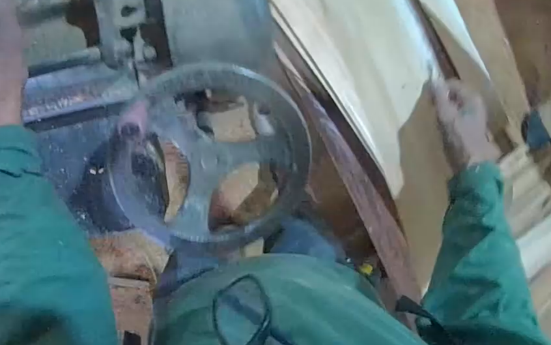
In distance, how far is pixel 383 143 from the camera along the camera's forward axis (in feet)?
1.832

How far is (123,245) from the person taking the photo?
1197 mm

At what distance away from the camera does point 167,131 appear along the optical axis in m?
0.408

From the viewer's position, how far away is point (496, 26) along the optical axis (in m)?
1.335

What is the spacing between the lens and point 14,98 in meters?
0.332

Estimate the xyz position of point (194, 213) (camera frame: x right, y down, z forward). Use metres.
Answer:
(-0.093, 0.047, 0.456)

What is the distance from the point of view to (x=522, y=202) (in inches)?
44.86

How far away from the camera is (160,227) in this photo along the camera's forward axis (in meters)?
0.440

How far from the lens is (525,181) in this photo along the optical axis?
1.143 m

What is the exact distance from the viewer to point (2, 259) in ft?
0.975
